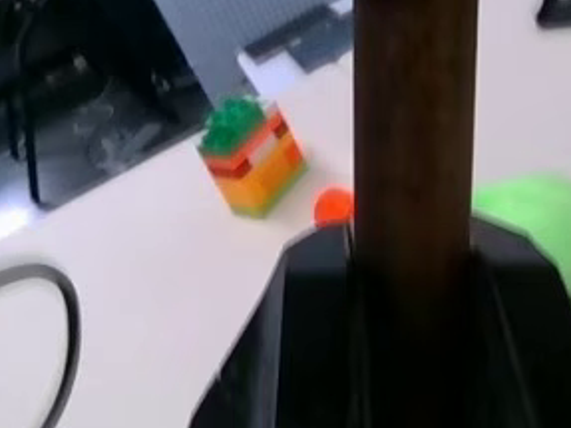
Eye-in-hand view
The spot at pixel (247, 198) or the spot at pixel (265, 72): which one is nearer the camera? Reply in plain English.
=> Looking at the spot at pixel (247, 198) and the spot at pixel (265, 72), the camera sits closer to the spot at pixel (247, 198).
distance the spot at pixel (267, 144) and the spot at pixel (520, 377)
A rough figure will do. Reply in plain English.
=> Measured point to point, the spot at pixel (267, 144) and the spot at pixel (520, 377) are 51 cm apart.
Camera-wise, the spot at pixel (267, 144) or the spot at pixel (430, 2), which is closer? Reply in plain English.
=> For the spot at pixel (267, 144) versus the spot at pixel (430, 2), closer to the camera is the spot at pixel (430, 2).
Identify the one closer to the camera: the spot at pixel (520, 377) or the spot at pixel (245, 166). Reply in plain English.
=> Of the spot at pixel (245, 166) and the spot at pixel (520, 377), the one nearer the lens is the spot at pixel (520, 377).
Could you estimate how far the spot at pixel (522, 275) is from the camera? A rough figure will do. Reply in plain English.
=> Relative to the camera, the spot at pixel (522, 275) sits at a depth of 8 cm.
